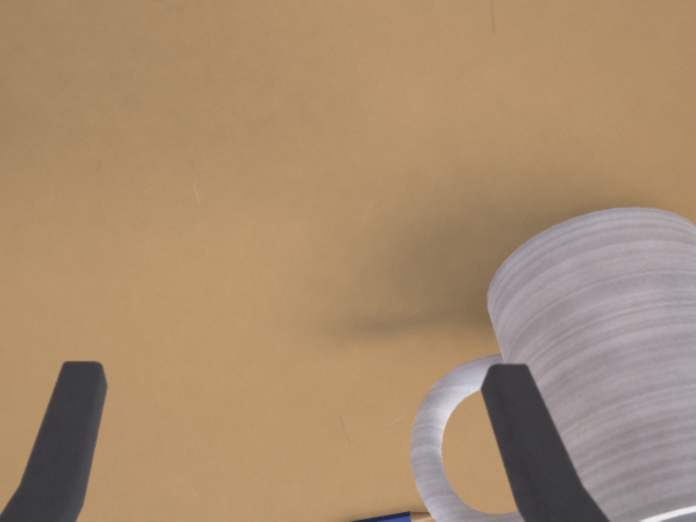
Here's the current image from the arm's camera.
Operator: how far from the mug are the gripper tips right now
In metres, please. Use a full sentence.
Robot: Measured at the fingertips, my distance to the mug is 0.083 meters.
Operator: How far across, left or right, is the surface at (541, 385) from the jaws, in metres? Use a full sentence.
Robot: The arm's lateral step to align the jaws with the surface at (541, 385) is 0.070 meters right.
Operator: What's the sideways correction so the jaws line up with the surface at (552, 139), in metres? Use a full sentence.
Robot: The side-to-side move that centers the gripper on the surface at (552, 139) is 0.072 meters right.
Operator: Straight-line distance, gripper fingertips to the surface at (603, 193), in metres? Use a full sentence.
Robot: The surface at (603, 193) lies roughly 0.113 meters from the fingertips.
Operator: From the tips of the fingers, how far forward along the approach axis is the surface at (541, 385), in metres? Use a full sentence.
Robot: The forward offset of the surface at (541, 385) from the gripper's fingertips along the tool axis is 0.022 meters.
